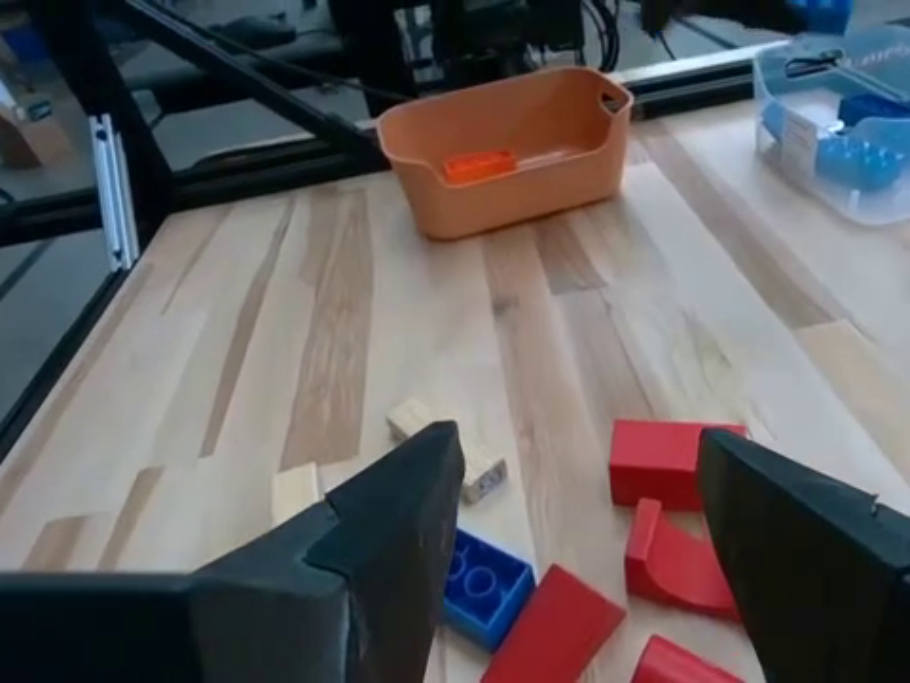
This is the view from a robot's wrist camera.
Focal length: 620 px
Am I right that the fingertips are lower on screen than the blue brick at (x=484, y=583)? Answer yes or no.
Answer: no
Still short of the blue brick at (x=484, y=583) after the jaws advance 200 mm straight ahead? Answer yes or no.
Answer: no
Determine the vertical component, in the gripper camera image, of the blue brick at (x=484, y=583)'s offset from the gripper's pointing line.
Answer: 127 mm down
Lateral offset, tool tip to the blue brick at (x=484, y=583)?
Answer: 31 mm to the left
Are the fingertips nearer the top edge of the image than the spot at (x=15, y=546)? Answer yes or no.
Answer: yes
